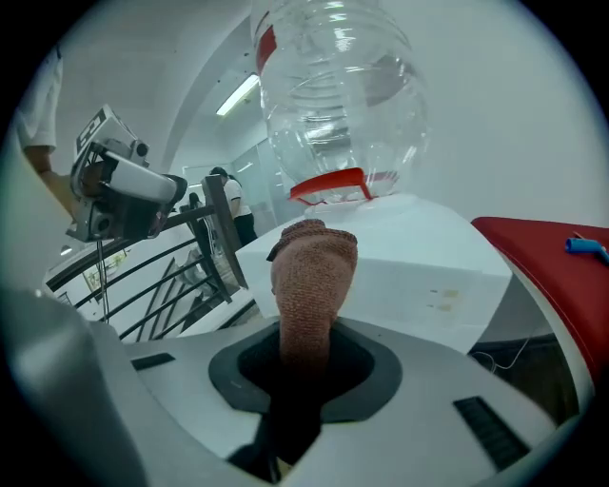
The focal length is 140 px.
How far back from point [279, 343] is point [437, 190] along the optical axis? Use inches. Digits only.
9.6
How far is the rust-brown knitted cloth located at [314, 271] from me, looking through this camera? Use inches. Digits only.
3.0
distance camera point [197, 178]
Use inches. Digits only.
109.9
